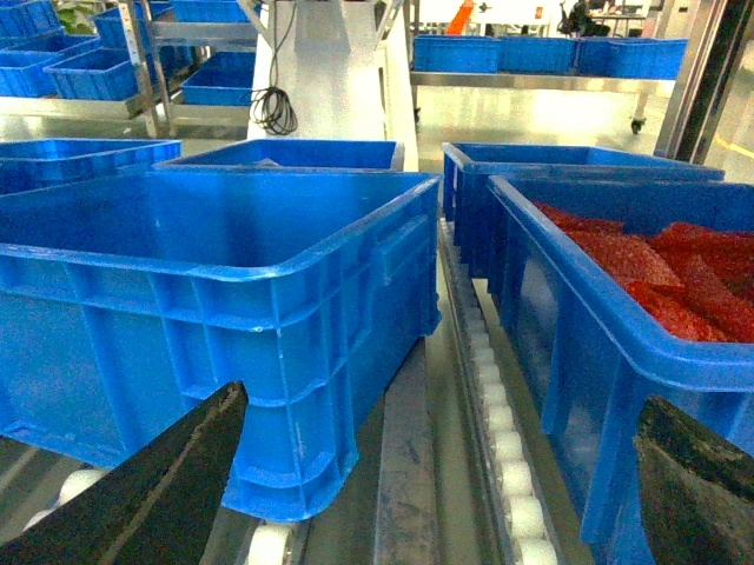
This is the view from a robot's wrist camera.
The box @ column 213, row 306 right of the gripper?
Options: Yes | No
No
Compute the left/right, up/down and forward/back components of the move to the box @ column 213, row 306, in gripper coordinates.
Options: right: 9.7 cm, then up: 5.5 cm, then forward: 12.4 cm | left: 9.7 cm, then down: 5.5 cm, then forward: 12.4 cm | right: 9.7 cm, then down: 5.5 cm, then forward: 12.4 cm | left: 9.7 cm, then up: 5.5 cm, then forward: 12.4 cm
left: 9.7 cm, then down: 5.5 cm, then forward: 12.4 cm
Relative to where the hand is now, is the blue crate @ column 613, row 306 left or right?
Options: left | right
right
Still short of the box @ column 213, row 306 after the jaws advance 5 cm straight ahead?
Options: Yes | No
Yes
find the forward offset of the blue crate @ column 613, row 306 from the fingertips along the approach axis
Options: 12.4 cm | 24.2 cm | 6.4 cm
12.4 cm
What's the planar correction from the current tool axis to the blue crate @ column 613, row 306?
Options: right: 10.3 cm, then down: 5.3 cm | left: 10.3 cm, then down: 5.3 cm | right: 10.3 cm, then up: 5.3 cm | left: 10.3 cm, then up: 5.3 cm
right: 10.3 cm, then down: 5.3 cm
